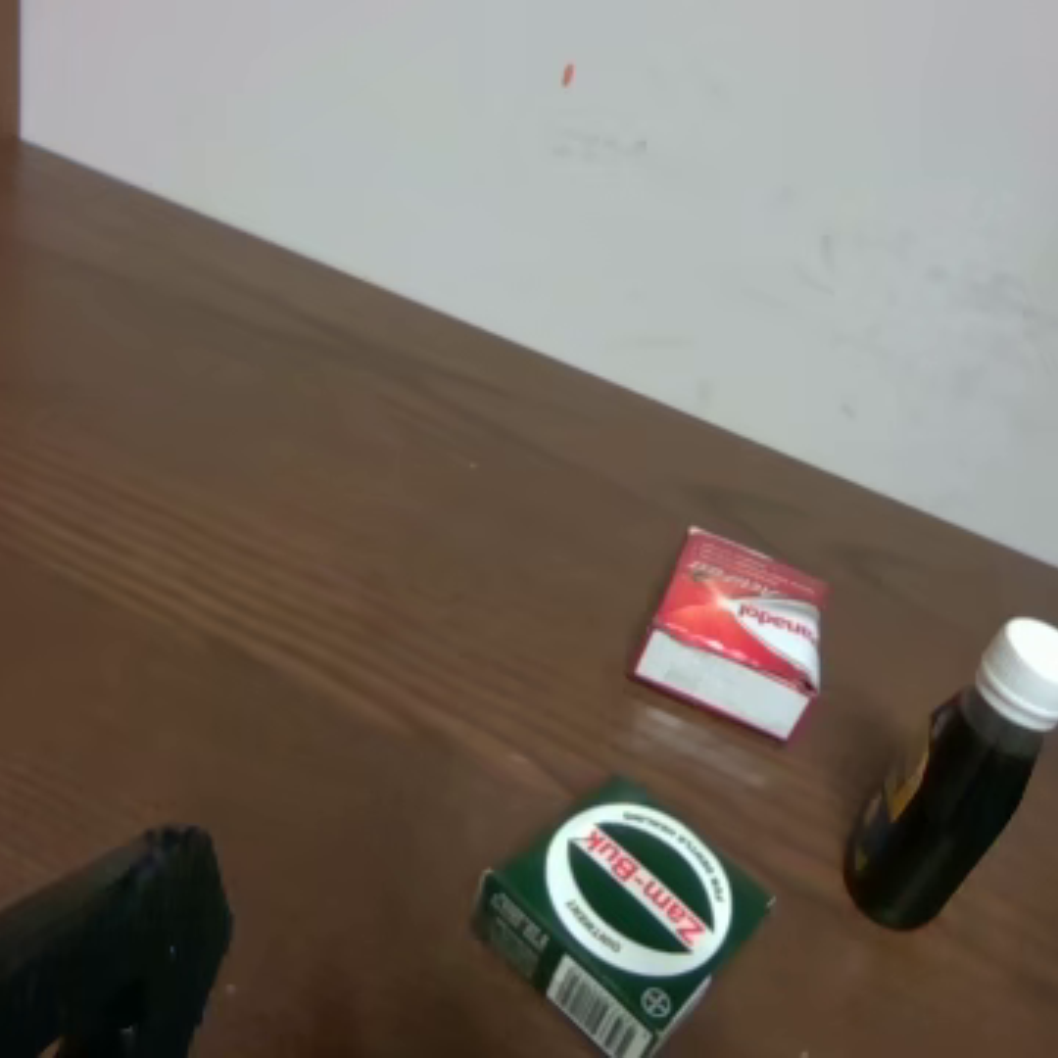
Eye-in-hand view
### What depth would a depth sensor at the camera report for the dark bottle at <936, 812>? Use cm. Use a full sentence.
The camera is separated from the dark bottle at <936, 812> by 29.9 cm.

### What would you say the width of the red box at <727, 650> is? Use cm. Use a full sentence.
Width-wise, the red box at <727, 650> comes in at 6.5 cm.

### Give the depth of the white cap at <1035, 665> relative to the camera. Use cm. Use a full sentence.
The white cap at <1035, 665> is at a depth of 27.6 cm.

